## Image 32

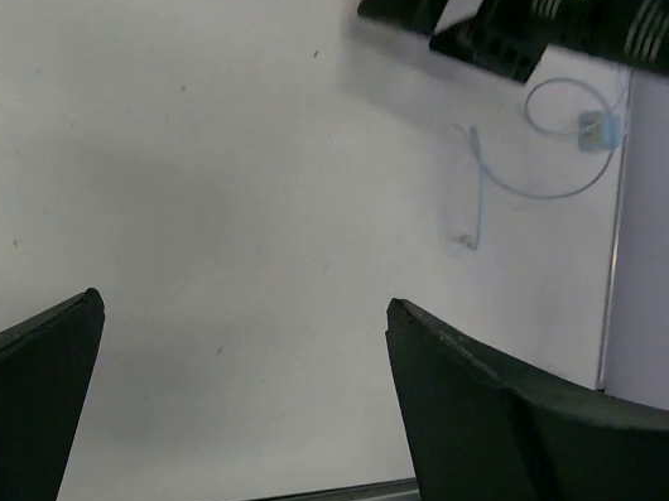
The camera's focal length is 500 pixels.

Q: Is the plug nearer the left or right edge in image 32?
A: right
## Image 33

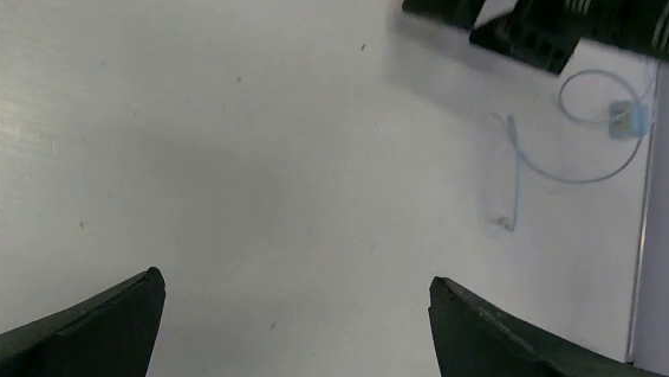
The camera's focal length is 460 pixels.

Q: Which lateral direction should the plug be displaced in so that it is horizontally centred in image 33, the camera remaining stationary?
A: left
